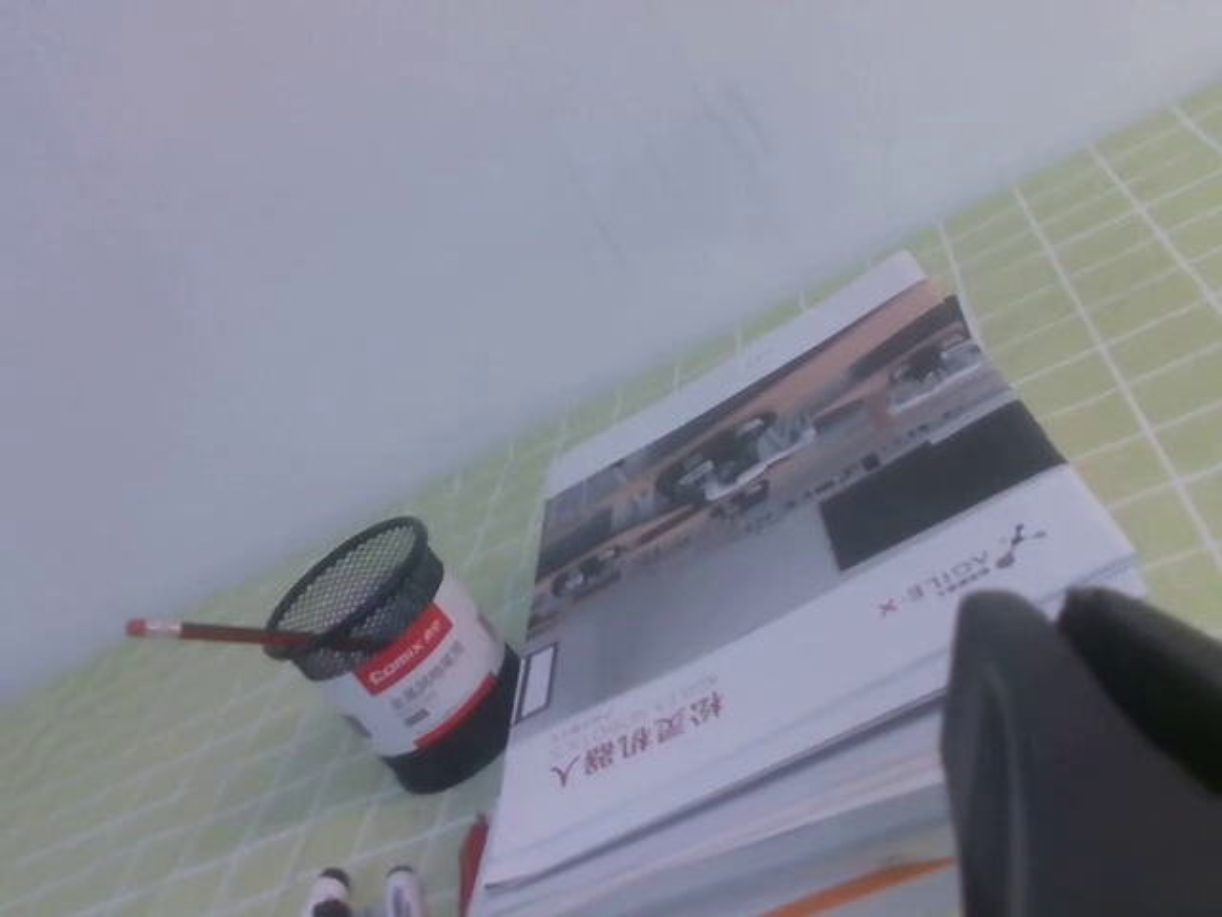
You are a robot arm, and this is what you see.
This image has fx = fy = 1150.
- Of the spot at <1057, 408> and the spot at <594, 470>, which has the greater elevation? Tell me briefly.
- It's the spot at <594, 470>.
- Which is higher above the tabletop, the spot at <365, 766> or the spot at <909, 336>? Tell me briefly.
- The spot at <909, 336> is higher.
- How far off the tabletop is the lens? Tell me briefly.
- It's 27.7cm up.
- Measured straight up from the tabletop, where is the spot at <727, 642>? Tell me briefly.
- Its height is 6.4cm.
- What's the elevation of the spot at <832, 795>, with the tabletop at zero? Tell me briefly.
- It's 5.2cm up.
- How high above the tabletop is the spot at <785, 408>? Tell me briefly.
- Its height is 6.3cm.
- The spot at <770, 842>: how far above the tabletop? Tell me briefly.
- Its height is 4.8cm.
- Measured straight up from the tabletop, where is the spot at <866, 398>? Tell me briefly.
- Its height is 6.5cm.
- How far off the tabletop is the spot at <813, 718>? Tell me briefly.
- It's 6.3cm up.
